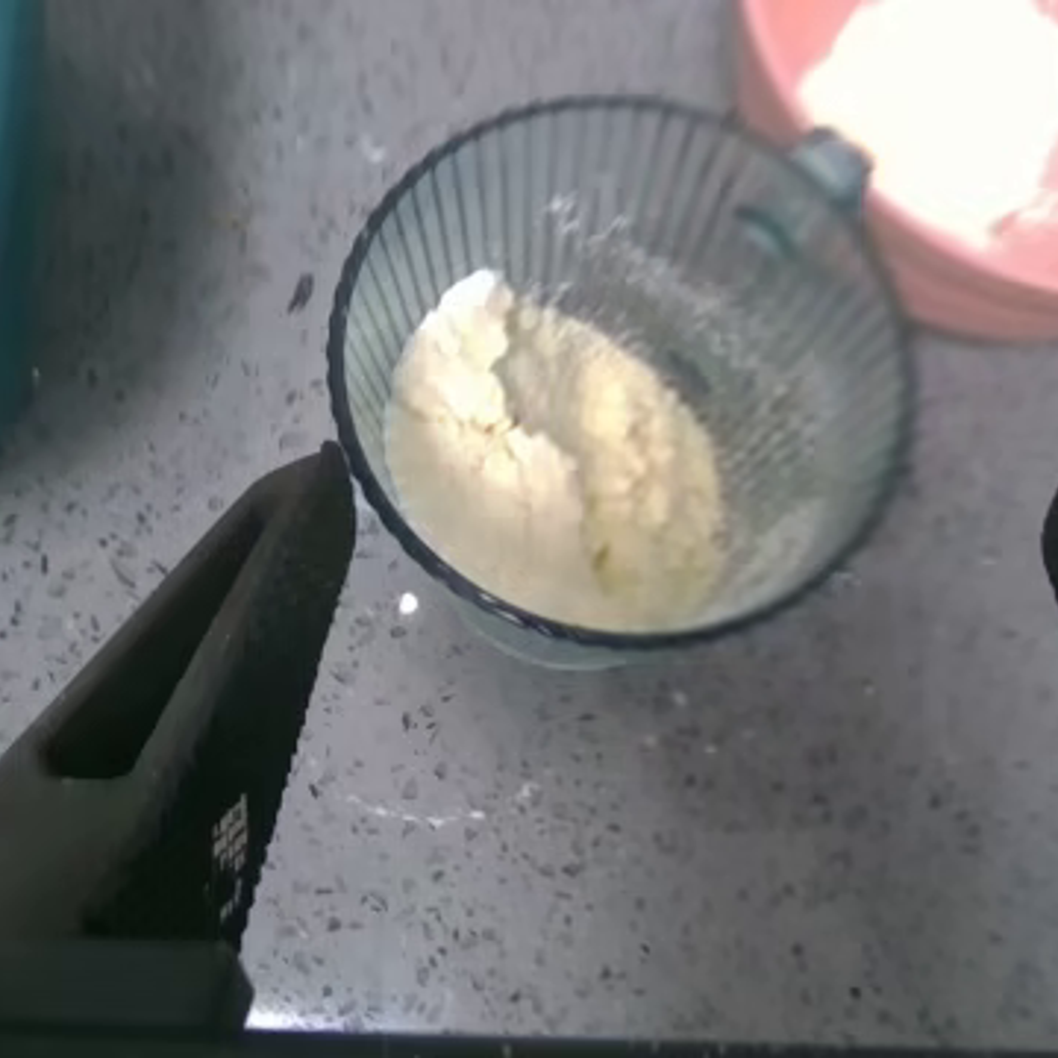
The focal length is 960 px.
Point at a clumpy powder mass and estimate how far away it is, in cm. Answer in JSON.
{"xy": [551, 456], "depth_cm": 16.6}
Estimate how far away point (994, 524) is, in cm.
25.5
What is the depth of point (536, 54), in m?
0.270
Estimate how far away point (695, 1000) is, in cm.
21.8
